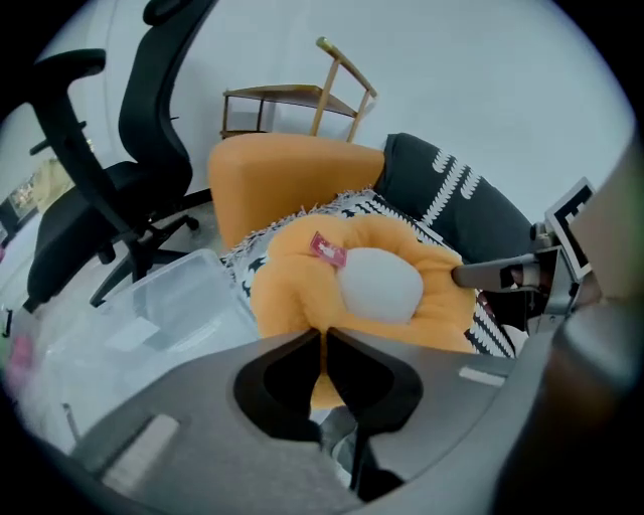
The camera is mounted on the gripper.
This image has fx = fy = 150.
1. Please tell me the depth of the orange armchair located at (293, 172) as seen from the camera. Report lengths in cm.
Its depth is about 22.1 centimetres.
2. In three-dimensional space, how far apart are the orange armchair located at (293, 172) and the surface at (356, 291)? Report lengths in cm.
Just about 19.9 centimetres.
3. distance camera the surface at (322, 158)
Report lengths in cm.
Estimated at 25.6 centimetres.
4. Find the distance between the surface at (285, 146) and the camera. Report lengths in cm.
The camera is 19.6 centimetres from the surface at (285, 146).
